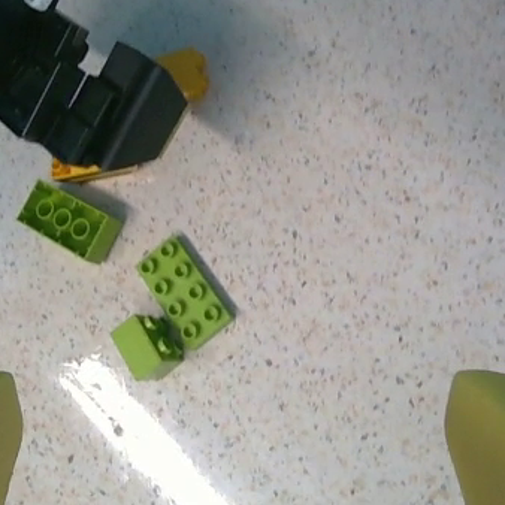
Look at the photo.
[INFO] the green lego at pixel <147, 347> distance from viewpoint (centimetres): 32.2
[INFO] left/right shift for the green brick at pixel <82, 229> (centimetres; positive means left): +9.3
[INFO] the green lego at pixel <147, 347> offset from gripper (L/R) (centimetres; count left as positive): +4.4
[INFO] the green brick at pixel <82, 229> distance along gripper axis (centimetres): 25.7
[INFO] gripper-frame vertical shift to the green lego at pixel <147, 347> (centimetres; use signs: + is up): -15.2
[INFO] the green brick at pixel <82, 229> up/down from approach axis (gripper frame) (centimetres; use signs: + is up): -12.2
